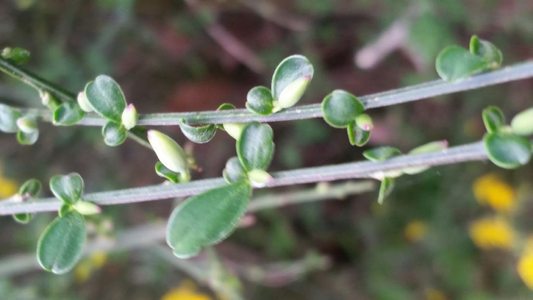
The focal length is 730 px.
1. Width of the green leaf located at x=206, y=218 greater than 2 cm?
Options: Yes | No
No
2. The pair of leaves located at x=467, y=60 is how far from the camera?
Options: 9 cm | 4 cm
9 cm
